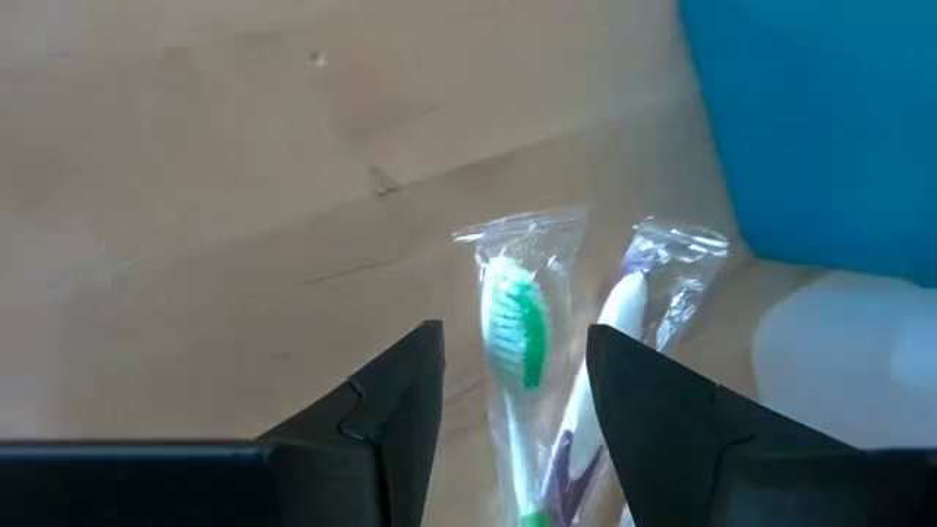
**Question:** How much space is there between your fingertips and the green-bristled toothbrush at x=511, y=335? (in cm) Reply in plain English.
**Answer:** The green-bristled toothbrush at x=511, y=335 is located 1.2 centimetres from the end effector's fingertips.

